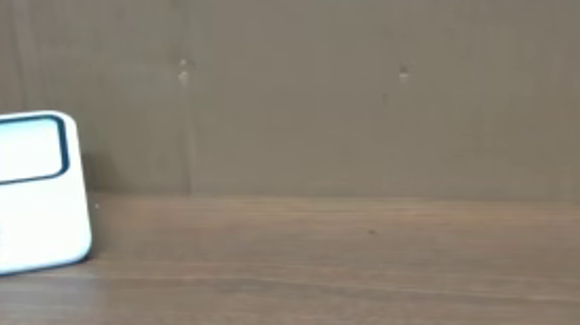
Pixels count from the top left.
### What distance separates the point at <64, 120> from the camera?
About 57.6cm.

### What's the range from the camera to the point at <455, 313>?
45.2cm.

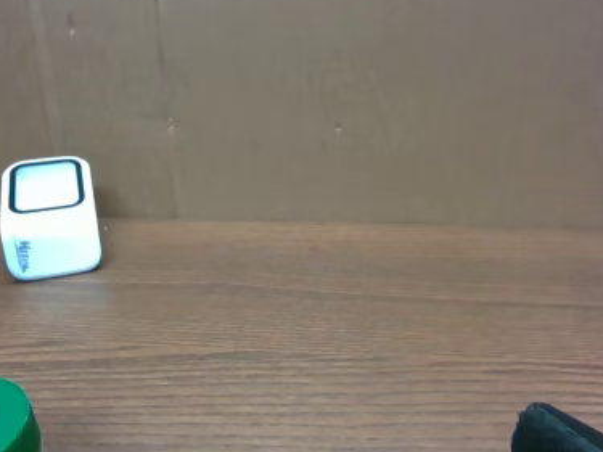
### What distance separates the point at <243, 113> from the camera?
About 59.2cm.

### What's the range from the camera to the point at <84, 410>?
34.1cm.

